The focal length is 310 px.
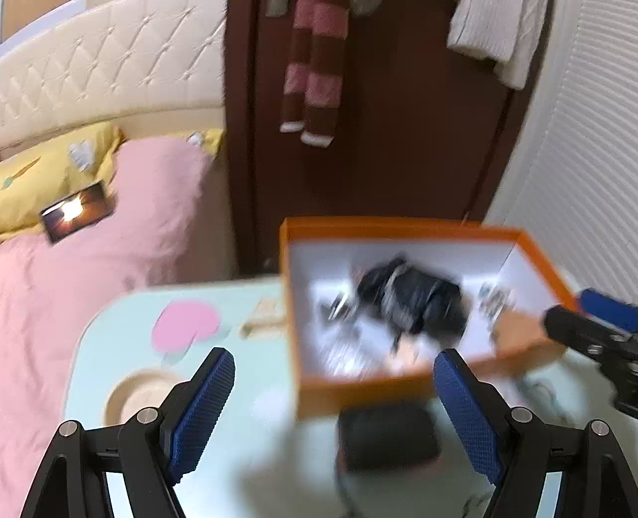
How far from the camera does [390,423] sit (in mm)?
154

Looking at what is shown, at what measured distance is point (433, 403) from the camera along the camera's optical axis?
0.624 feet

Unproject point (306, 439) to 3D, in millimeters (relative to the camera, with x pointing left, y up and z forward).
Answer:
(9, -114, 169)

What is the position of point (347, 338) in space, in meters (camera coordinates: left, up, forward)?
(-0.022, -0.062, 0.229)

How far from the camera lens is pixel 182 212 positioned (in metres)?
0.517

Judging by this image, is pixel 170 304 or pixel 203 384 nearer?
pixel 203 384

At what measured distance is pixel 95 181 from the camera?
1.512 ft

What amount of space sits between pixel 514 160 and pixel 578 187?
0.251 metres

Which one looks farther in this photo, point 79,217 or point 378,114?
point 378,114

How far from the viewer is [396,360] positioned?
214 millimetres

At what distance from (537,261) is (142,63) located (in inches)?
34.44

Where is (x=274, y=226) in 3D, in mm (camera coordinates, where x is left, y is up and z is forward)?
(139, 101, 936)

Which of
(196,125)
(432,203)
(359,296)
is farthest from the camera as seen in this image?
(432,203)

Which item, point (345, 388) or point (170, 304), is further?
point (170, 304)

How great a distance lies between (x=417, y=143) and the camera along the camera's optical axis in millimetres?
755

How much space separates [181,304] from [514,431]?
0.254 meters

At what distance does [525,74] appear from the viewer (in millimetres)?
515

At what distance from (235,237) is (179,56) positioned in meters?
0.577

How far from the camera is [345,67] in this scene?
1.997 feet

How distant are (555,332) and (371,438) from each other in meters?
0.120

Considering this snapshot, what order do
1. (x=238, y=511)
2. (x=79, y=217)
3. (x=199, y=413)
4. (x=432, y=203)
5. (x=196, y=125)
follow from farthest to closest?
(x=432, y=203) → (x=196, y=125) → (x=79, y=217) → (x=238, y=511) → (x=199, y=413)

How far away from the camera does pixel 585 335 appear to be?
0.103 m

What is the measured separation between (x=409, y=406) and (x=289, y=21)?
73.8 cm
